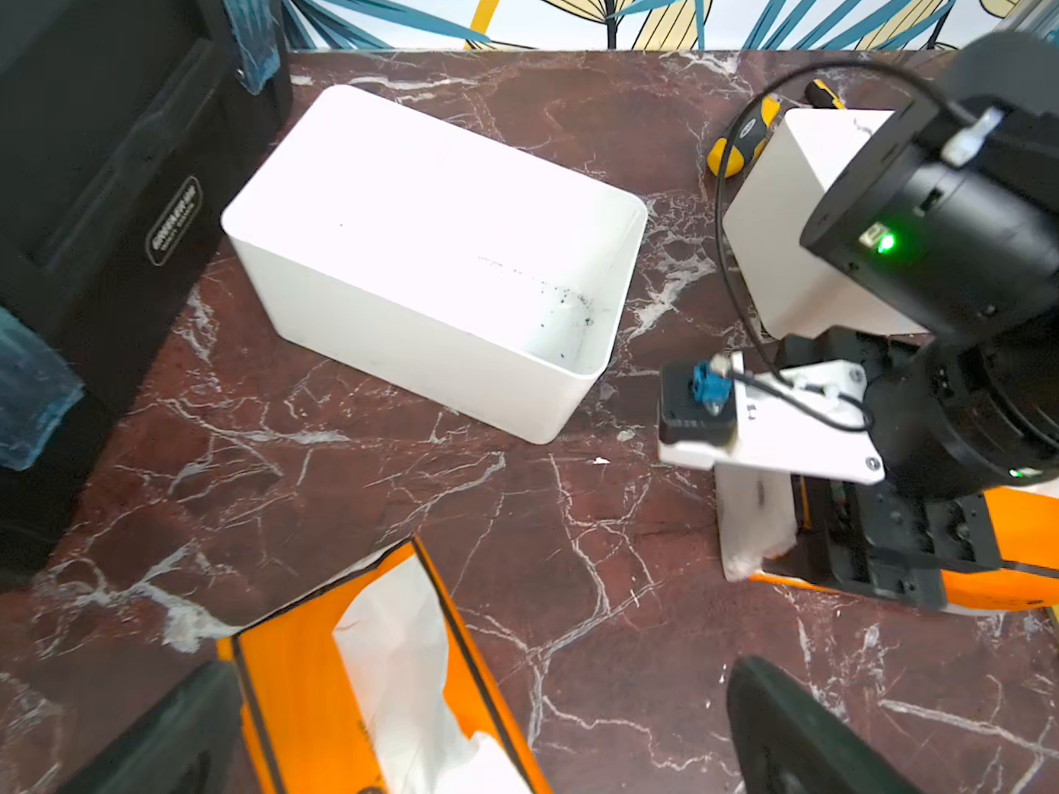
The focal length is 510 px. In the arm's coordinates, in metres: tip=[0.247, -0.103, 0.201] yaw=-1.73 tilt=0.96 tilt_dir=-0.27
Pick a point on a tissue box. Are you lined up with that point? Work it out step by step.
Tissue box: pixel (294, 712)
Spot straight below the gripper: (436, 678)
Error right in the image ≈ -0.052 m
Error up in the image ≈ -0.010 m
Image right, in the arm's axes = (cos(yaw), sin(yaw)) = (cos(-1.73), sin(-1.73)) = (-0.159, -0.987)
Image up, in the arm's axes = (-sin(yaw), cos(yaw)) = (0.987, -0.159)
Move = error right · image right + error up · image up = -0.052 · (-0.159, -0.987) + (-0.010) · (0.987, -0.159) = (-0.002, 0.053) m
Goal = tip + move = (0.247, -0.103) + (-0.002, 0.053) = (0.245, -0.050) m
Length of the move = √((-0.002)² + 0.053²) = 0.053 m
Lined up (within 0.02 m)? 0.053 ≥ 0.02, so no
